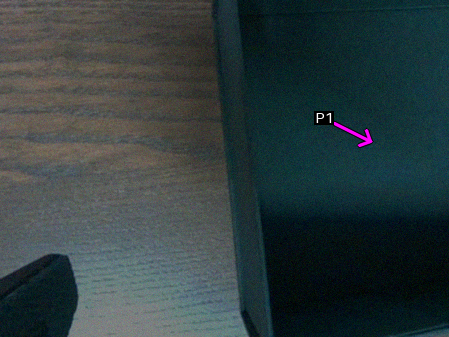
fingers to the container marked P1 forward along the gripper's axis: 16.5 cm.
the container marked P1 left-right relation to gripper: Right.
